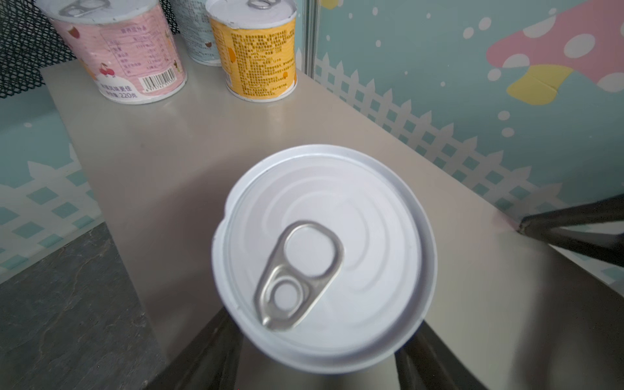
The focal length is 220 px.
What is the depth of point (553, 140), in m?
0.432
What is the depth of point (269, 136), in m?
0.187
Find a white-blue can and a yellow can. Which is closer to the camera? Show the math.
White-blue can: at (200, 39), depth: about 21.9 cm
Yellow can: at (252, 25), depth: about 16.4 cm
Compare the depths: 16.4 < 21.9
Closer to the camera: yellow can
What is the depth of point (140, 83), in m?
0.185
